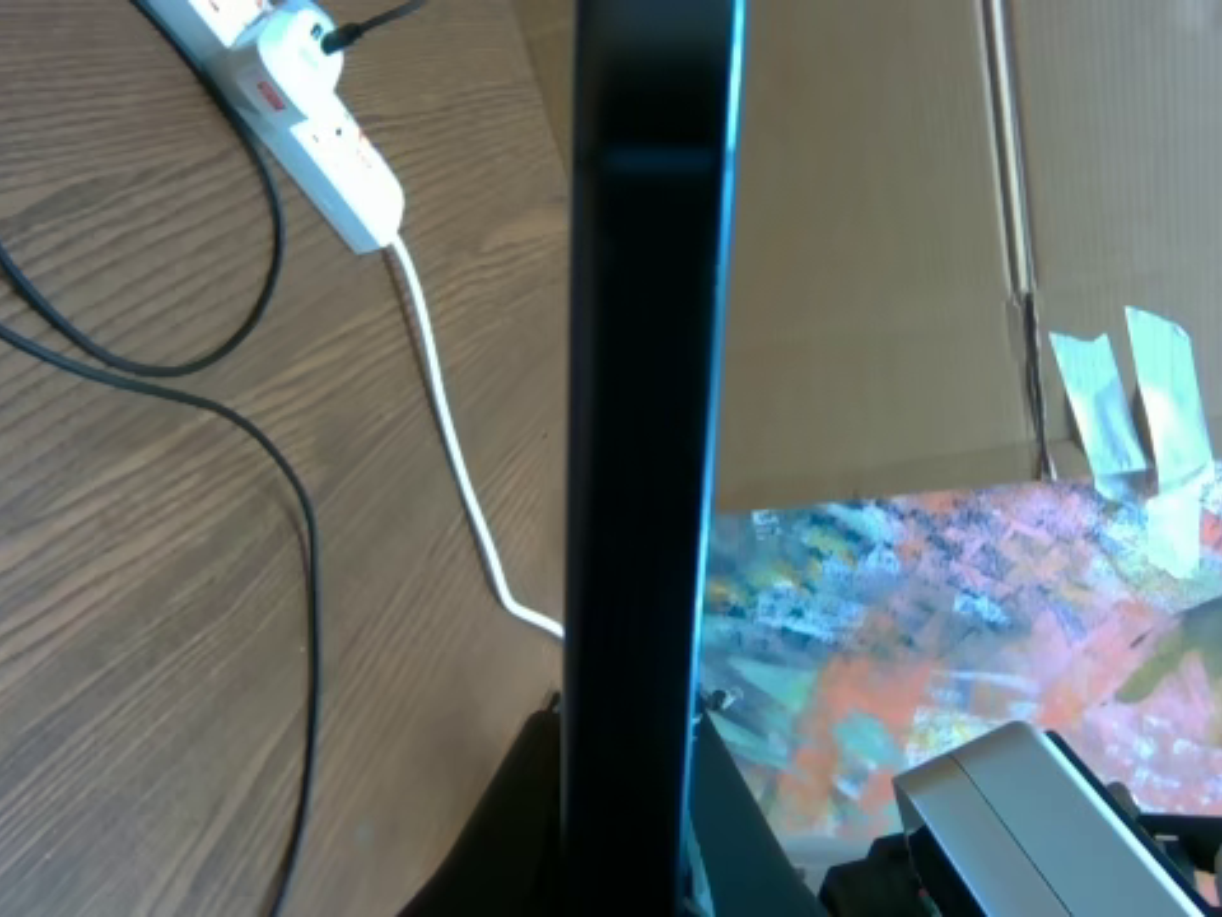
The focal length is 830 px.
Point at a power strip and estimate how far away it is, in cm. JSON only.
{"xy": [253, 42], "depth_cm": 43.4}
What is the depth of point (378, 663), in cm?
52.3
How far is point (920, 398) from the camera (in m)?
0.922
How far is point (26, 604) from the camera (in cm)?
33.3
